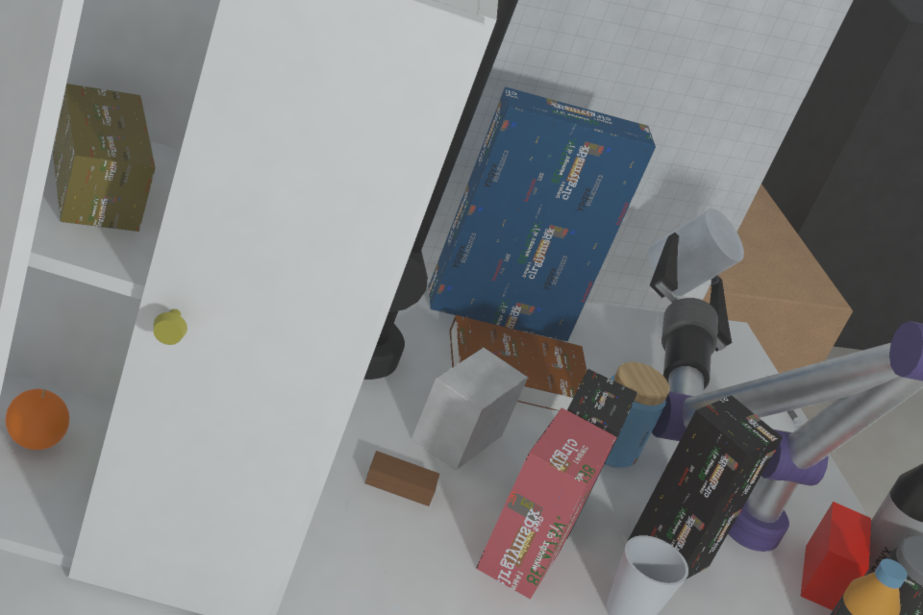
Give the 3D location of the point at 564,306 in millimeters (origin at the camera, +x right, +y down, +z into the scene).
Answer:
(134, -2, 2023)

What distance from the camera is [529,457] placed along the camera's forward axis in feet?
5.099

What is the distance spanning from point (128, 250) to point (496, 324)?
0.790 m

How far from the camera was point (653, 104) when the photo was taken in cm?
214.8

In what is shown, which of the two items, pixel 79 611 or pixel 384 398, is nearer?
pixel 79 611

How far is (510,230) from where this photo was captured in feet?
6.400

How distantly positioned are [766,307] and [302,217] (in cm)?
212.0

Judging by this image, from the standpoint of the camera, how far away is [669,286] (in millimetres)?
1999

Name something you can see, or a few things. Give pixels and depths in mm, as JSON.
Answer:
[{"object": "book", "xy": [527, 355], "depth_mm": 1952}, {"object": "mug", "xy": [702, 250], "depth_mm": 2075}]

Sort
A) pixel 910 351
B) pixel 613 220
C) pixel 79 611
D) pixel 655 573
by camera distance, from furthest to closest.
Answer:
pixel 613 220 → pixel 655 573 → pixel 910 351 → pixel 79 611

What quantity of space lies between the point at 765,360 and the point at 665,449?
32.4cm

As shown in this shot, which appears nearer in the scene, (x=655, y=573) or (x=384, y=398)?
(x=655, y=573)

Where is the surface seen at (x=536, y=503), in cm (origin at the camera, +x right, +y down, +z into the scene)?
(7.5, 19.7, 157.3)

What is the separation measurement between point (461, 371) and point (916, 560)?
537mm

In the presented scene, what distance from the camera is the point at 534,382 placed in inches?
75.09

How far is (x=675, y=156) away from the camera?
221.2 centimetres

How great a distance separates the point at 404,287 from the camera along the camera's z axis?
1.781 metres

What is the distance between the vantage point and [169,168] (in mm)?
1444
